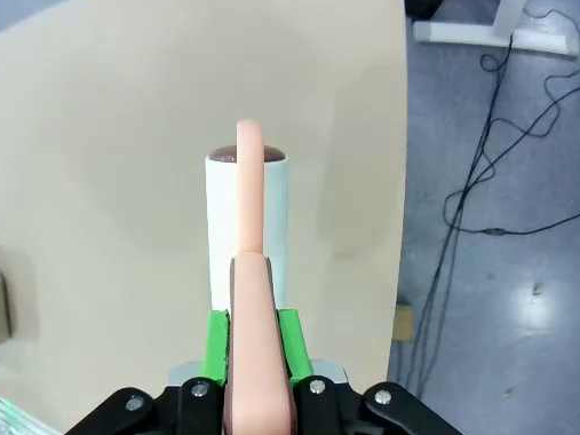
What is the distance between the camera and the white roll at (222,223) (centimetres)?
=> ~19.8 centimetres
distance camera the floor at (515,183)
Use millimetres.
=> ~1006 millimetres
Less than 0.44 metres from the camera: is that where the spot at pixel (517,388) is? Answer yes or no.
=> No
